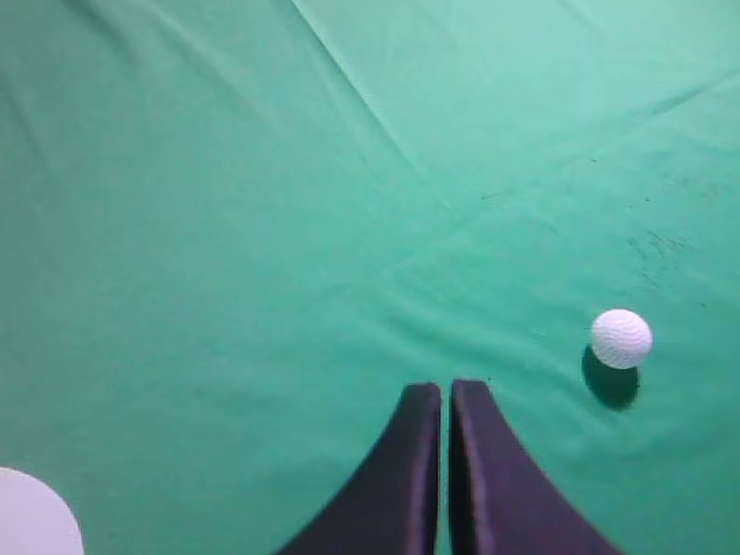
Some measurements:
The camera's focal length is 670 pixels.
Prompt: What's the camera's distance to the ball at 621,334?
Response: 45 centimetres.

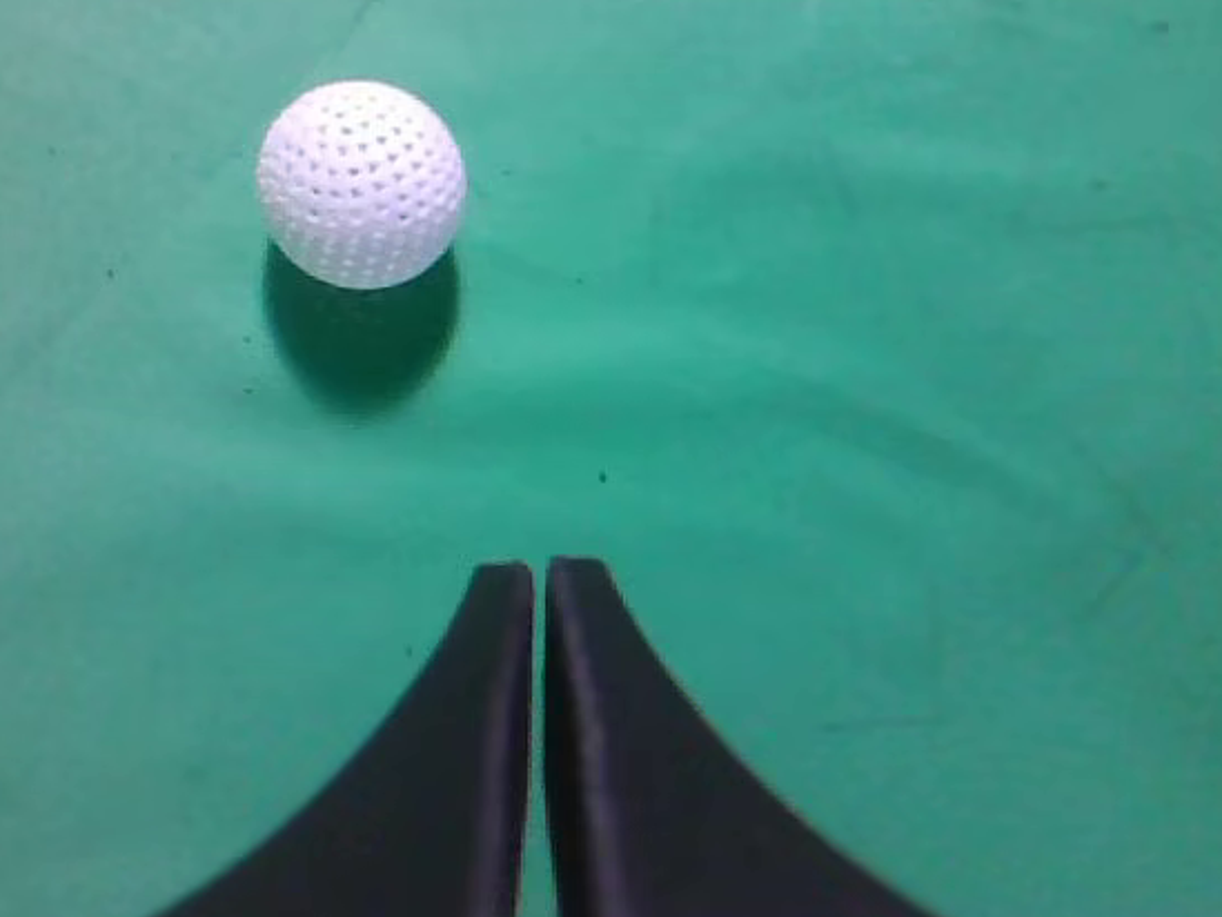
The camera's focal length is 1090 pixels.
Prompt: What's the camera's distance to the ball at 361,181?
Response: 19 centimetres.

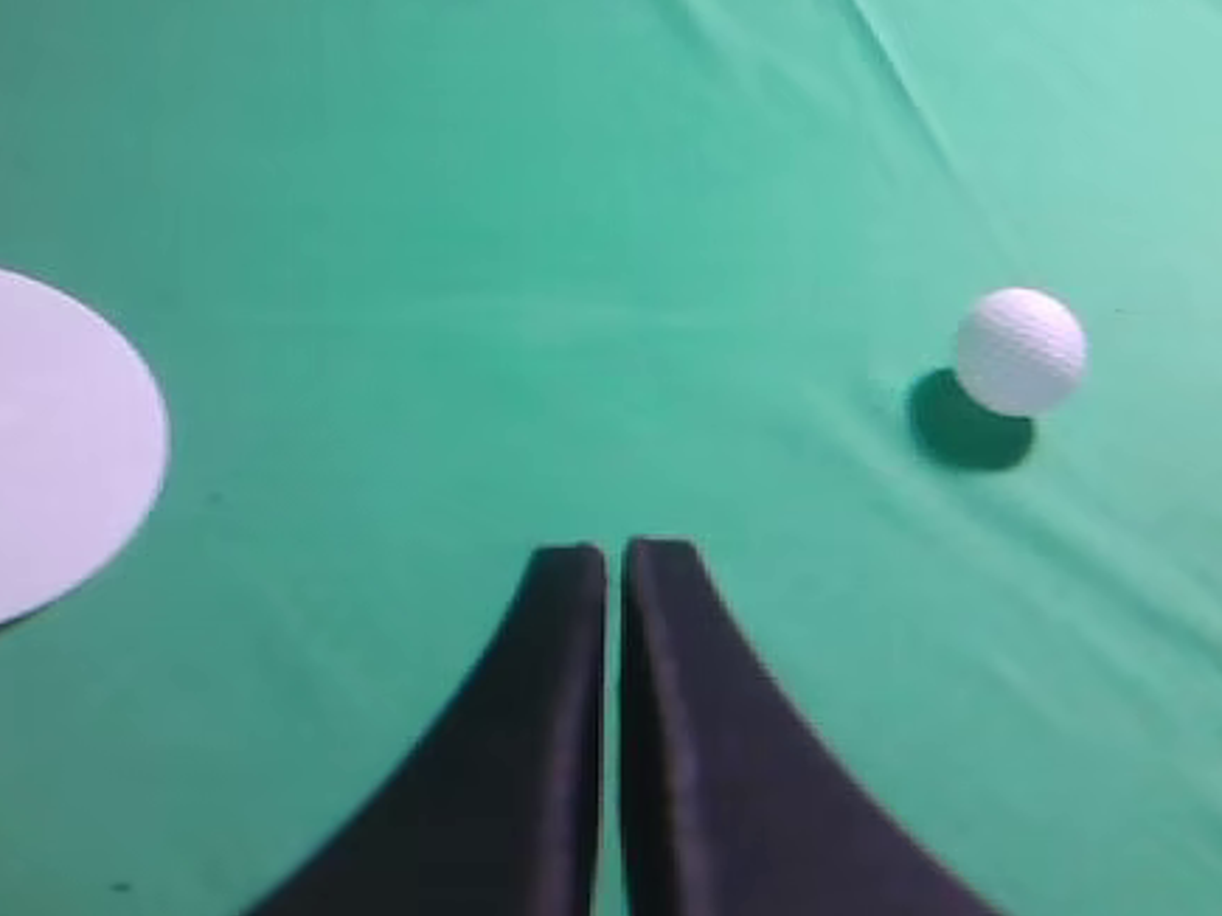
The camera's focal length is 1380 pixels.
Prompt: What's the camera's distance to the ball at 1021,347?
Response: 42 centimetres.

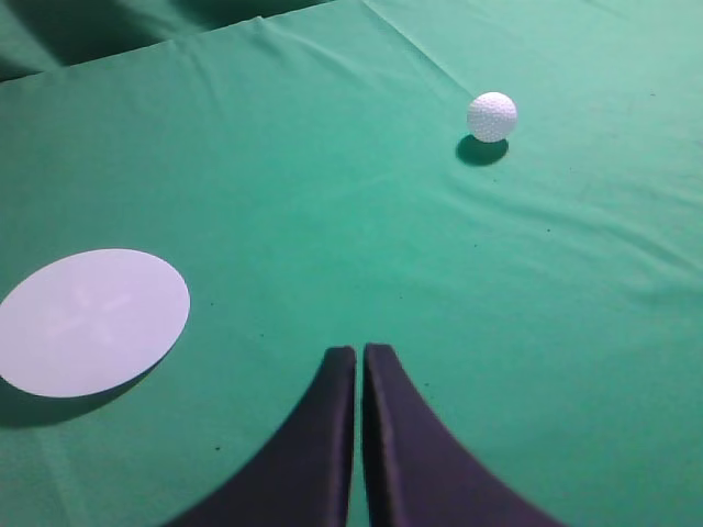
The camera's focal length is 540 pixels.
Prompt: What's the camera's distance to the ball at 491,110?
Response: 43 centimetres.

